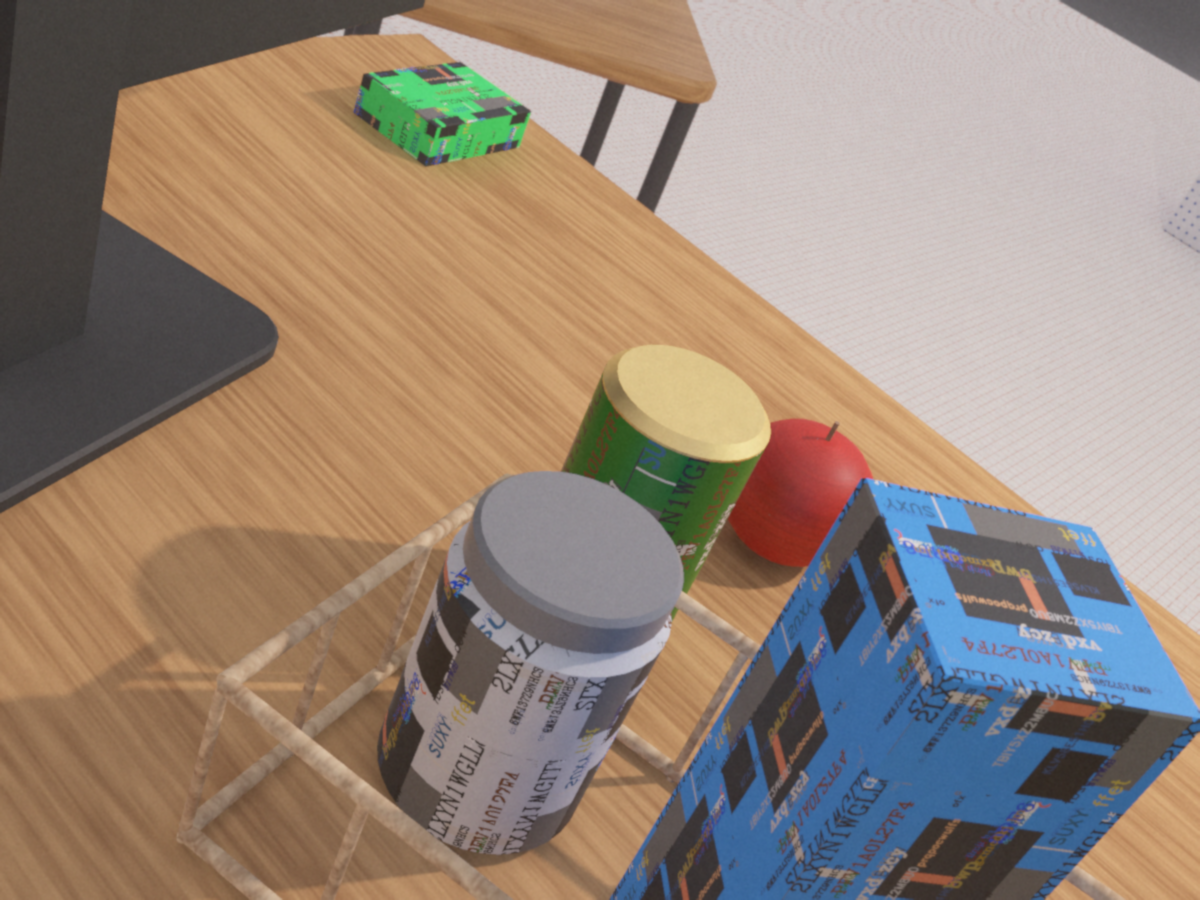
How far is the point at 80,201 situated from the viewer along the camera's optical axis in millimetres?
528

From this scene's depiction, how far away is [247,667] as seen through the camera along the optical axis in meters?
0.383

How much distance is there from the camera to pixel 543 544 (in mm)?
407

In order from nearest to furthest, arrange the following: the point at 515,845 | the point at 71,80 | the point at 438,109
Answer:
1. the point at 515,845
2. the point at 71,80
3. the point at 438,109

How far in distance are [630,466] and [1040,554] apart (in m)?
0.172

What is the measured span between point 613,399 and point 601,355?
0.254 m

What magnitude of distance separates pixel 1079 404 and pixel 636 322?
1.767m

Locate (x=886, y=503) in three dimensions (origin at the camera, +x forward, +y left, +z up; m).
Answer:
(0.332, -0.071, -0.013)

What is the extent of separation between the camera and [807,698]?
1.125 feet

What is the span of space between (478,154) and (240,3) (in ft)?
0.919

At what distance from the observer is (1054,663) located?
30.5 cm

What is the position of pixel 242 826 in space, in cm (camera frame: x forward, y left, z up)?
(43.2, 11.5, -12.1)

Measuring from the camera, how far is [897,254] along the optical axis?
8.451ft

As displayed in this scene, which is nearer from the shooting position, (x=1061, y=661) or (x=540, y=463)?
(x=1061, y=661)

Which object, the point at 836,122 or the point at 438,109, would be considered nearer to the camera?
the point at 438,109

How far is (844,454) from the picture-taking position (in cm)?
61.0

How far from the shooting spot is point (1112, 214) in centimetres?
321.3
